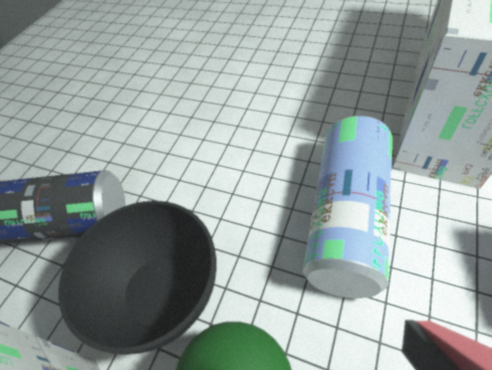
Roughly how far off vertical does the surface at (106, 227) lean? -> 9 degrees
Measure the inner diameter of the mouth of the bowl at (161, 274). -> 0.10 meters
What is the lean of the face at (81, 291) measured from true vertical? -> 22 degrees
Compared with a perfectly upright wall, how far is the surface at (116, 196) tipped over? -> 0 degrees
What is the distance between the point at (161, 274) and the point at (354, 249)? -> 0.14 meters
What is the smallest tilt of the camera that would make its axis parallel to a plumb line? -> 37 degrees
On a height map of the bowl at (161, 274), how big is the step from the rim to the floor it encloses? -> 0.04 meters
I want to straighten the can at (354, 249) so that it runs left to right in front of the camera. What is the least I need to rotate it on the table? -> 76 degrees
